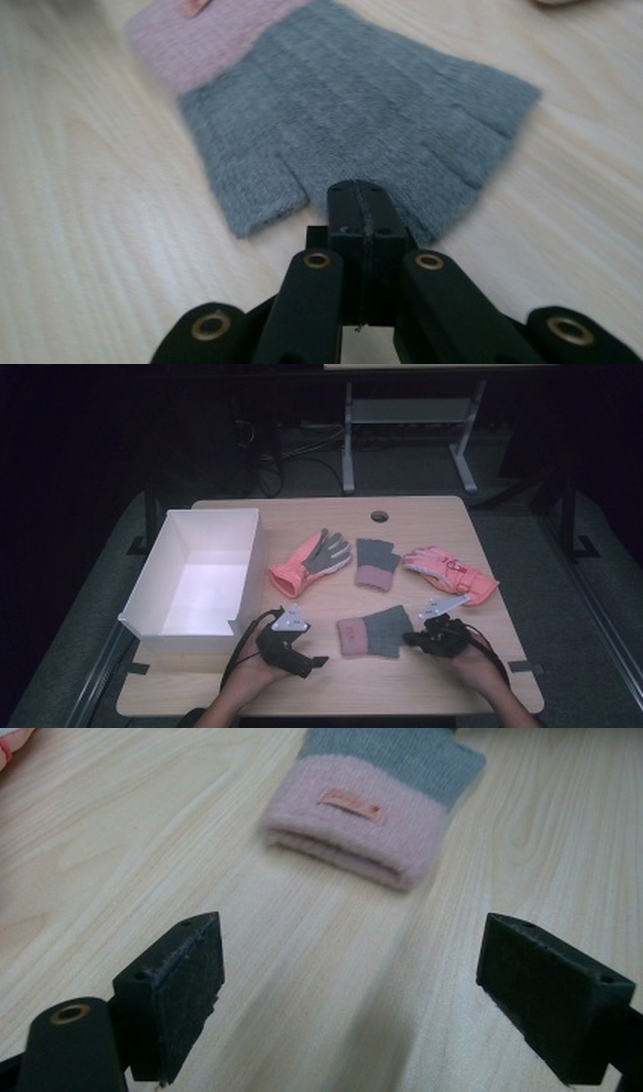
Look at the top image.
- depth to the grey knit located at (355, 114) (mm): 121
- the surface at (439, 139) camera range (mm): 108
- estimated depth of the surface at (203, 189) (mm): 130
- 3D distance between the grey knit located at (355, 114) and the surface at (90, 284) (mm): 117
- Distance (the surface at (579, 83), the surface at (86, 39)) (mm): 230
